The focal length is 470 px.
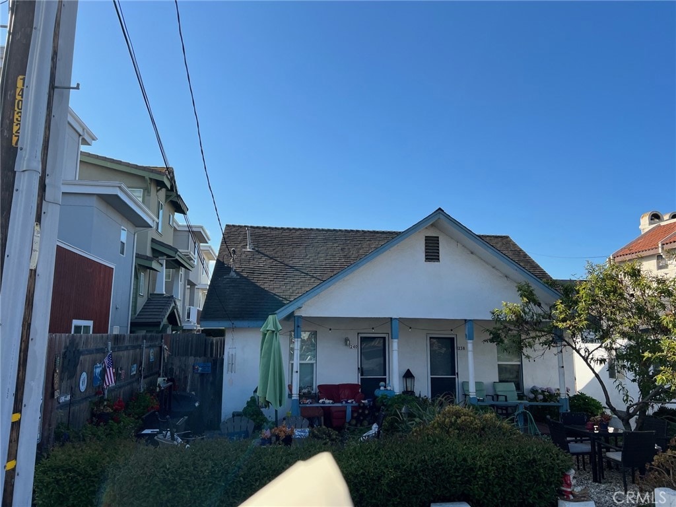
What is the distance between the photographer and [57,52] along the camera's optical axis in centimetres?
328

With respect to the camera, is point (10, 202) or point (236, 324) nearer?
point (10, 202)

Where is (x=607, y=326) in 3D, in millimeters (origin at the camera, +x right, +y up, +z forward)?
(5204, -1408, 9086)

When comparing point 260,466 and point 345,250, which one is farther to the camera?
point 345,250

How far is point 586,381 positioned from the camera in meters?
15.8

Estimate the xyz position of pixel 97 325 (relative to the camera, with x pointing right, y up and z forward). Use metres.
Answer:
(-6.79, -2.02, 13.29)

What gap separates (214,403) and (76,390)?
492 centimetres

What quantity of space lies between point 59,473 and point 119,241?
1286 cm

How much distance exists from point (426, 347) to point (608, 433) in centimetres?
591

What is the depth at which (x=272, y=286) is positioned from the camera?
45.7 ft

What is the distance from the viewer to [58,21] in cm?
328

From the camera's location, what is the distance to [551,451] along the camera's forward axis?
5957mm

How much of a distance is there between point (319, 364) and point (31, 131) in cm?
1068

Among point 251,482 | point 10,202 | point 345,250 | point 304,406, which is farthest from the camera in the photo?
point 345,250

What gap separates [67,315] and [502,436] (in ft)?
32.5

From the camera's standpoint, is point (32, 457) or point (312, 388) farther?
point (312, 388)

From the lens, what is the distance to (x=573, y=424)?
9711 millimetres

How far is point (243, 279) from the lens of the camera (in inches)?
555

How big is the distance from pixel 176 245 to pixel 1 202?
88.8ft

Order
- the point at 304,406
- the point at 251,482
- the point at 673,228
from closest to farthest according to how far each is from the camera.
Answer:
the point at 251,482 → the point at 304,406 → the point at 673,228

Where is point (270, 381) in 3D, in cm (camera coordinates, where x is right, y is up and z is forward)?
(-136, -260, 953)

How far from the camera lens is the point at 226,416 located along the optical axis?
12.1 m

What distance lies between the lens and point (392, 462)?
218 inches
